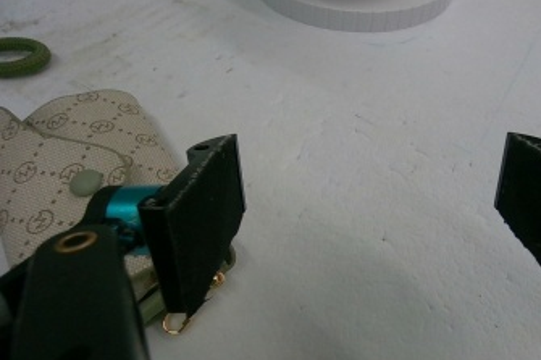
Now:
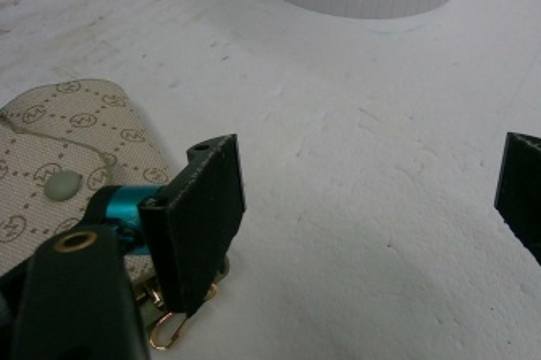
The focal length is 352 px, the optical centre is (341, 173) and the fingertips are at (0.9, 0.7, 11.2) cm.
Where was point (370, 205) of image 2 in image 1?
[366, 203]
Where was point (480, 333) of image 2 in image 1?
[469, 318]
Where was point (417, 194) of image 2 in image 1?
[410, 192]
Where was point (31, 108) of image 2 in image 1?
[55, 116]
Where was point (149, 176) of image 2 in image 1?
[162, 176]
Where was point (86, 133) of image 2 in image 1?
[105, 137]
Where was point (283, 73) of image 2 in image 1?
[284, 83]
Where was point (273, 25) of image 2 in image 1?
[274, 39]
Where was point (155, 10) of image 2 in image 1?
[164, 27]
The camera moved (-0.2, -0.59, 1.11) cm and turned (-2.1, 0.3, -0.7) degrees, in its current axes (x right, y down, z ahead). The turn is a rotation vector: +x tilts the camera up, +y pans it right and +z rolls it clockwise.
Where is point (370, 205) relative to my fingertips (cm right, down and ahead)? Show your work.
Match in image 1: (366, 203)
Lens distortion: small
Without the rotation = (366, 203) rotated by (2.1, -0.3, 0.7) degrees = (364, 190)
Shift in y = 190 − 205 = -15 px
Pixels from centre = 190 − 173 = 17 px
Depth = (focal length × move down − pixels from centre × move ahead) / shift = (352 × (-0.59) − 17 × 1.11) / (-15) = (-207.68 − 18.87) / (-15) = -226.55 / (-15) = 15.1 cm
Right of the camera = (x − centre x) × depth / focal length = (370 − 341) × 15.1 / 352 = 1.2 cm
Down from the camera = (y − centre y) × depth / focal length = (205 − 173) × 15.1 / 352 = 1.4 cm
Offset = (right, down, depth) − fingertips = (1.2, 1.4, 15.1) − (0.9, 0.7, 11.2) = (0.3, 0.7, 3.9) cm
Is that point where the fingertips would close? no
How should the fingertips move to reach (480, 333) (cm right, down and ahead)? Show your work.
Match in image 1: (469, 318)
Lens distortion: small
Without the rotation = (469, 318) rotated by (2.1, -0.3, 0.7) degrees = (463, 304)
Shift in y = 304 − 333 = -29 px
Pixels from centre = 304 − 173 = 131 px
Depth = (focal length × move down − pixels from centre × move ahead) / shift = (352 × (-0.59) − 131 × 1.11) / (-29) = (-207.68 − 145.41) / (-29) = -353.09 / (-29) = 12.2 cm
Right of the camera = (x − centre x) × depth / focal length = (480 − 341) × 12.2 / 352 = 4.8 cm
Down from the camera = (y − centre y) × depth / focal length = (333 − 173) × 12.2 / 352 = 5.5 cm
Offset = (right, down, depth) − fingertips = (4.8, 5.5, 12.2) − (0.9, 0.7, 11.2) = (3.9, 4.8, 1.0) cm
Is that point where the fingertips would close? no
